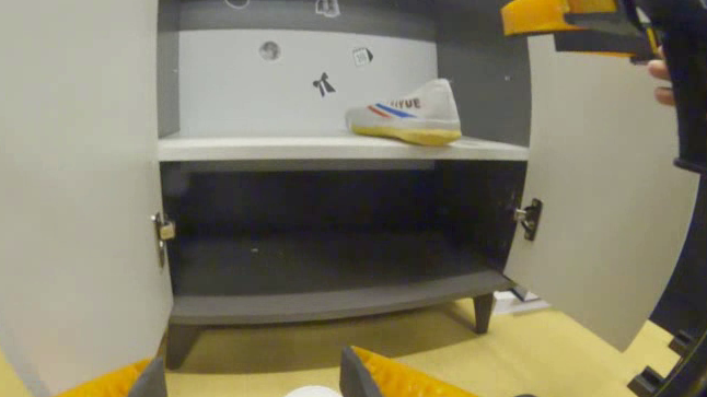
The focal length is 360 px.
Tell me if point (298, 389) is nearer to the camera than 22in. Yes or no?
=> yes
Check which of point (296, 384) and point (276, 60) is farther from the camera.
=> point (276, 60)
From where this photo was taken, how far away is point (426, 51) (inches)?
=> 28.2
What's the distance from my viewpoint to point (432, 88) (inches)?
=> 15.8
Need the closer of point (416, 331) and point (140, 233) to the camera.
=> point (140, 233)
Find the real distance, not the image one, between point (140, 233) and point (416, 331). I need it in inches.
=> 19.7
